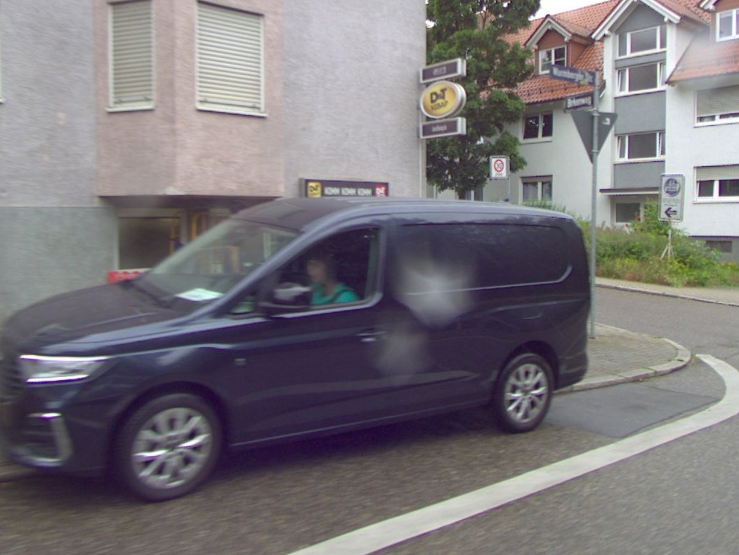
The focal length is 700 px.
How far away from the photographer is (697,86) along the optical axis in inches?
1011

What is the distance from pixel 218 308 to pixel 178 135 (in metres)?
5.24

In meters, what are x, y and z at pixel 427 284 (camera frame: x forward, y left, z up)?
(5.08, -0.41, -0.04)

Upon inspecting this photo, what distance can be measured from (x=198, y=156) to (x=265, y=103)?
133 centimetres

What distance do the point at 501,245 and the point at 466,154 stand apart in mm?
22986

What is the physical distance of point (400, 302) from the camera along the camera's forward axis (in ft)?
16.3

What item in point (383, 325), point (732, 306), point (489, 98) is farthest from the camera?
point (489, 98)

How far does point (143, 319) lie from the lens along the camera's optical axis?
13.8ft

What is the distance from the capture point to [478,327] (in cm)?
537

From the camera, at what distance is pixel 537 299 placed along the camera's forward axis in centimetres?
576

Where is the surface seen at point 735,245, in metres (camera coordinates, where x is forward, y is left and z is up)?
(25.34, -12.95, 1.14)

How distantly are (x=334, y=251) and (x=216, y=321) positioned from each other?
136cm

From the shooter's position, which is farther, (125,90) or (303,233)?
(125,90)

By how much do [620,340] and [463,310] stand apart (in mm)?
5658

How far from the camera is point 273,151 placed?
32.5ft

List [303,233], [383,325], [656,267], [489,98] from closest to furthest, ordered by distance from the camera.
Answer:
[303,233]
[383,325]
[656,267]
[489,98]

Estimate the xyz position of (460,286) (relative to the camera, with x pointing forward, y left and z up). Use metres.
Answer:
(5.28, -0.68, -0.06)

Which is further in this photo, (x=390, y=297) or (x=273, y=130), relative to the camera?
(x=273, y=130)

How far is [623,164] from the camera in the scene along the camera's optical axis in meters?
28.2

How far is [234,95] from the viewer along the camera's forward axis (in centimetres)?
946

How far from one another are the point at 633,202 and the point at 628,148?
2154mm

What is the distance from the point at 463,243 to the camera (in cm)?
532
